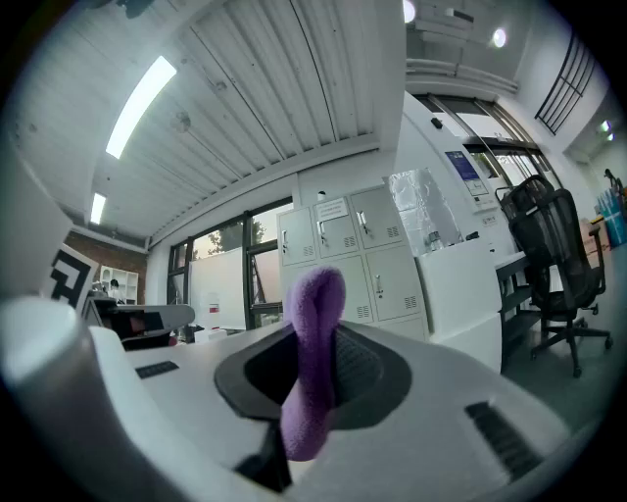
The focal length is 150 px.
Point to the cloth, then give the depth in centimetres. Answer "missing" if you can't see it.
(313,353), 8 centimetres
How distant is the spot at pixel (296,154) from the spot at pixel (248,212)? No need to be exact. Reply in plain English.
Around 120 centimetres, point to point.
